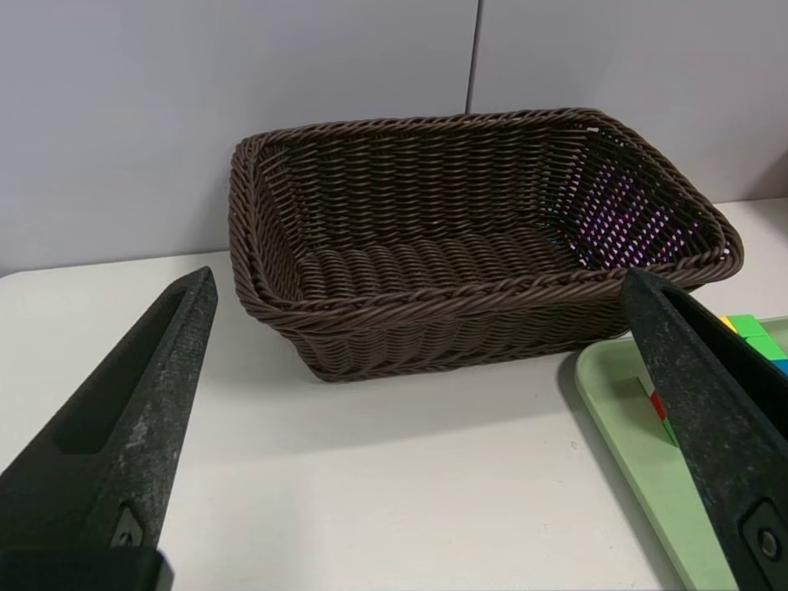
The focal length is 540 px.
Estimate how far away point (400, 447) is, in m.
0.330
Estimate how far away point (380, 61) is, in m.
0.389
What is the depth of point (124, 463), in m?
0.074
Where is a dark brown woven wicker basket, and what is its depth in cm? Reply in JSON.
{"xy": [439, 236], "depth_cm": 46.6}
